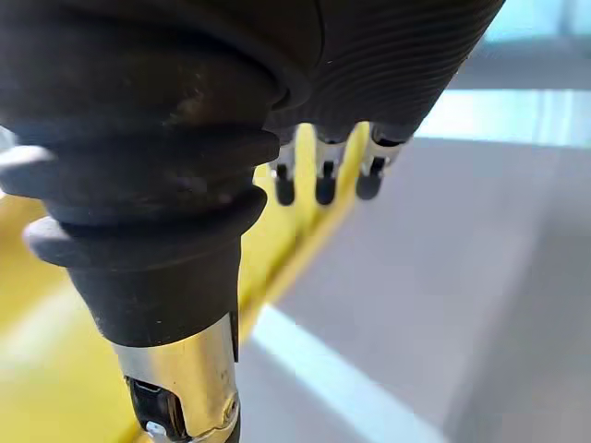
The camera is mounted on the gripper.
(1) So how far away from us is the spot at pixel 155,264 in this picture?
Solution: I'd estimate 6.0cm.
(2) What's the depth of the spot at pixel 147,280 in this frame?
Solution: The depth is 6.4cm.
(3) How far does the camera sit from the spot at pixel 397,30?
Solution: Depth: 6.4cm.
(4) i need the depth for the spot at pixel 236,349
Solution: The spot at pixel 236,349 sits about 10.6cm away.
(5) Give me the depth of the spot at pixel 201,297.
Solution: That's 7.2cm.
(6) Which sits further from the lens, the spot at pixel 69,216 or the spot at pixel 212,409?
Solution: The spot at pixel 212,409, by depth.
